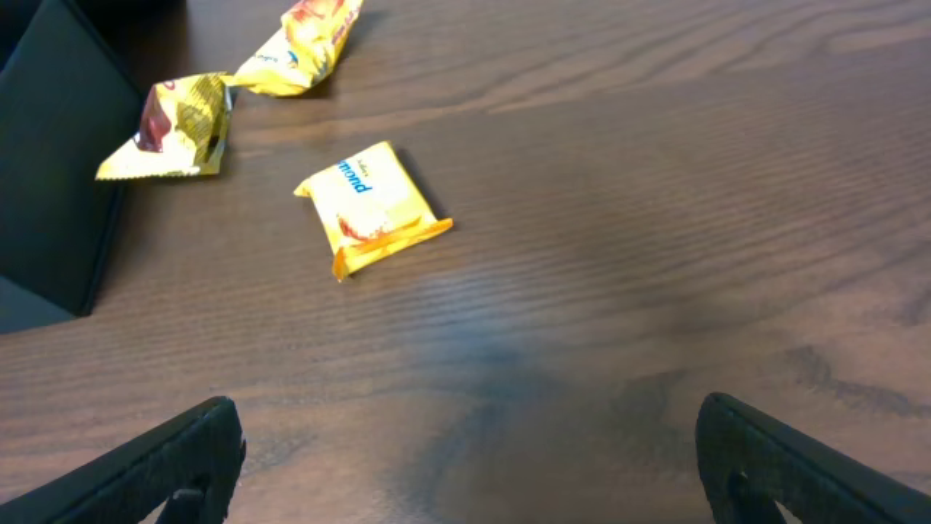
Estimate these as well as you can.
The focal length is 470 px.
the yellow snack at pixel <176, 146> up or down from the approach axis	up
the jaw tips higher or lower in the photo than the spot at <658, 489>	higher
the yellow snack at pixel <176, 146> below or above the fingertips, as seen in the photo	above
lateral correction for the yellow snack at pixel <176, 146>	left
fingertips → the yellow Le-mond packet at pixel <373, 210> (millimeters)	153
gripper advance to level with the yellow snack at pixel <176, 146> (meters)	0.190
